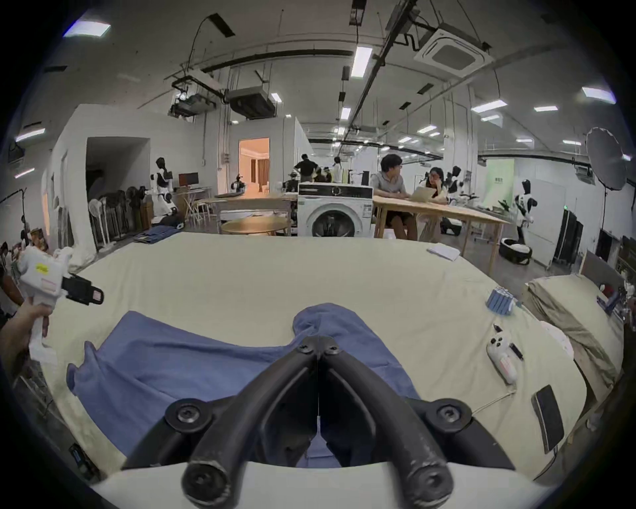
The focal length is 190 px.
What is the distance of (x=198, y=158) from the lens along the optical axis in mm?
4853

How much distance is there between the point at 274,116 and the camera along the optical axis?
5.18 m

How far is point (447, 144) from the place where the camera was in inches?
187.64

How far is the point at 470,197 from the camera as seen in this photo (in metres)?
3.11

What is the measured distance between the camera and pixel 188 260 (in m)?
0.66

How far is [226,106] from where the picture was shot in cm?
452.1

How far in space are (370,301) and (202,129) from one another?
7006 millimetres

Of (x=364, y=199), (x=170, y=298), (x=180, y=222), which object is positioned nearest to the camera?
(x=170, y=298)

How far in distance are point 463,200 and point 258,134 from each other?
6.31 metres

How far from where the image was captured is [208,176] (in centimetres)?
511.9

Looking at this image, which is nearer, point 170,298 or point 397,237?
point 170,298

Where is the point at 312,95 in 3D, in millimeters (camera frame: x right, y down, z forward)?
(-226, -6609, 6016)

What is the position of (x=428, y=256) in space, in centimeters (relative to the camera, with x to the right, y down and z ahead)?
(52.1, 1.1, 78.8)

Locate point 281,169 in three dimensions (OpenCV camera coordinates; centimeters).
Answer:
(-121.0, -285.4, 581.5)

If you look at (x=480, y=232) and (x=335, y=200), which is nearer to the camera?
(x=335, y=200)

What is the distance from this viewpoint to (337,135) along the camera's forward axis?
7.11 m

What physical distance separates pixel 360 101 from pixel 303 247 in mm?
6495

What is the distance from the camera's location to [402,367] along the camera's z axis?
0.900ft

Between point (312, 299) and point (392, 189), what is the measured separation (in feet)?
6.55

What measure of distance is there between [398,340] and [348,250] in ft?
1.75

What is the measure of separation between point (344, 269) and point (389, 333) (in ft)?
1.05

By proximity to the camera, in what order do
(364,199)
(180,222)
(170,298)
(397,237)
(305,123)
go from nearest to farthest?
(170,298) → (364,199) → (397,237) → (180,222) → (305,123)
